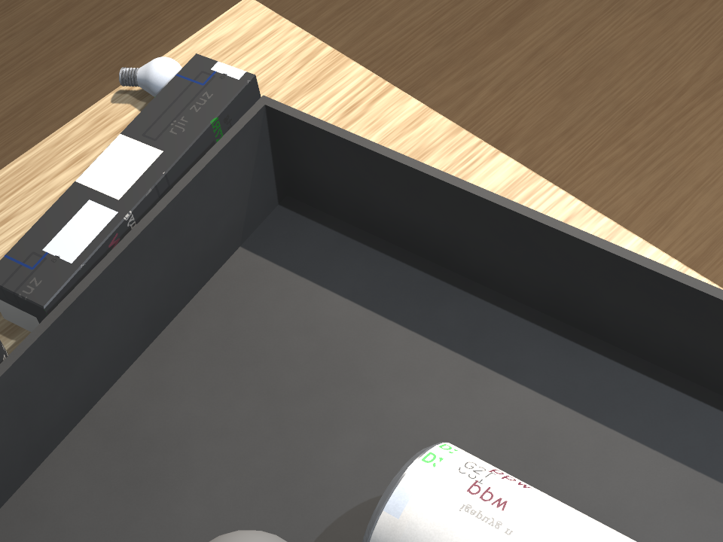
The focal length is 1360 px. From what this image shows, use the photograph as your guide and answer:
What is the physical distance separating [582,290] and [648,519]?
11.5 centimetres

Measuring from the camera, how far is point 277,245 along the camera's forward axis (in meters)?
0.75

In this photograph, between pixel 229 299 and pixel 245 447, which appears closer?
pixel 245 447

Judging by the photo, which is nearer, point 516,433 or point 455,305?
point 516,433

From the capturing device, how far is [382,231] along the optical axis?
73.9cm

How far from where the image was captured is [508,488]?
22.16 inches

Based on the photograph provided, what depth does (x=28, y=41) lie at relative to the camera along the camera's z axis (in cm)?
189.1

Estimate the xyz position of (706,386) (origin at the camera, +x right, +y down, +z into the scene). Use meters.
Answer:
(0.168, 0.056, 0.660)

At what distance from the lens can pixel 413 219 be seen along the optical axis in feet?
2.33

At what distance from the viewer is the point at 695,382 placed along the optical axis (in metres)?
0.66

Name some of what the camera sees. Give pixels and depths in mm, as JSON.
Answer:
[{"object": "bulb", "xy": [151, 74], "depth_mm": 824}]

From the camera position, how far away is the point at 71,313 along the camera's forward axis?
2.140 feet

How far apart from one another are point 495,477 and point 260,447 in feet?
0.48

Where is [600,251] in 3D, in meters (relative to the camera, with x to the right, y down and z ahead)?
(0.112, -0.009, 0.633)

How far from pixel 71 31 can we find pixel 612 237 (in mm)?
1320

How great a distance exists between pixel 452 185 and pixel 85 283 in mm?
185

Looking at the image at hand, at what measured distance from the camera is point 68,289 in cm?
71.2

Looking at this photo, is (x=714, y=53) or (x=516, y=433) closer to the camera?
(x=516, y=433)
